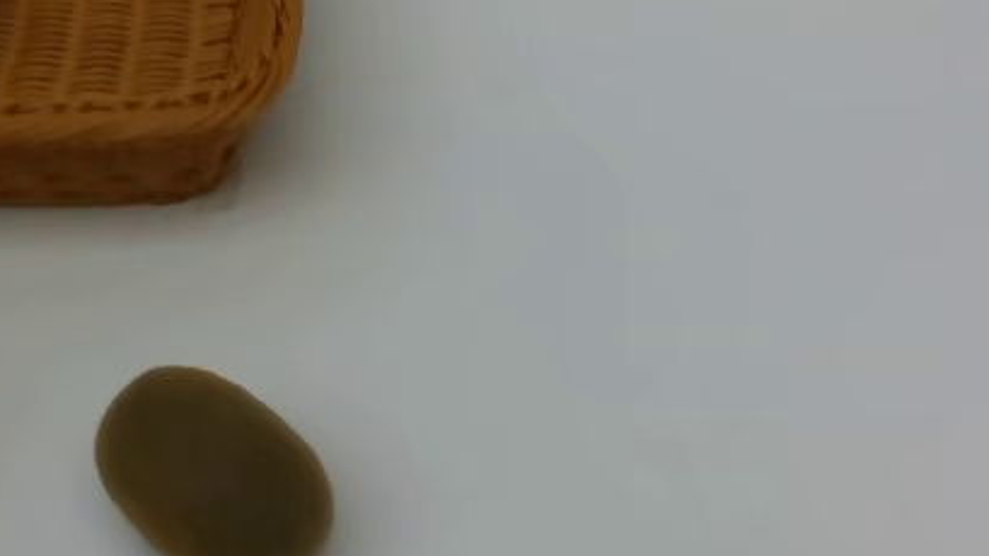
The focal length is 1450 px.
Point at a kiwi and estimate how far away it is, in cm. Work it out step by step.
Position in the image: (214, 477)
Edges: (155, 549), (274, 412)
Apparent size = sqrt((274 - 155)^2 + (549 - 412)^2) = 181 px
True size ≈ 5.4 cm
Depth = focal length * true size / apparent size = 1450 * 5.4 / 181 = 43.3 cm
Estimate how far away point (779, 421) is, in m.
0.47
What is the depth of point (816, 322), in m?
0.50
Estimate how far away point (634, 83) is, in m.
0.60
